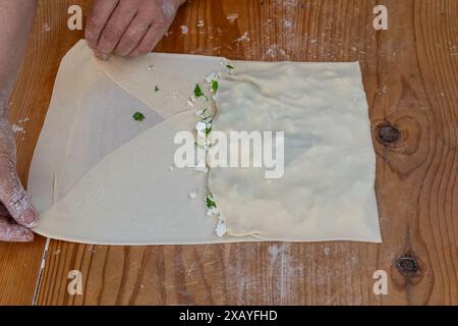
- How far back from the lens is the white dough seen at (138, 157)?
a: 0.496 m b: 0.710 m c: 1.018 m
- c
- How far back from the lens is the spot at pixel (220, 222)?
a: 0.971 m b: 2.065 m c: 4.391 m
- a
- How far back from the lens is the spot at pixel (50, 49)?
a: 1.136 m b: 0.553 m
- a
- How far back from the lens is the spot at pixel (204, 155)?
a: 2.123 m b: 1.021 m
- b
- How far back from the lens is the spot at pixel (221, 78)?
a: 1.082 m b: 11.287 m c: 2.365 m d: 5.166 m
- a
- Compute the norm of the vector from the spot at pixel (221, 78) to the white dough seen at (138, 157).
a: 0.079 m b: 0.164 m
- b
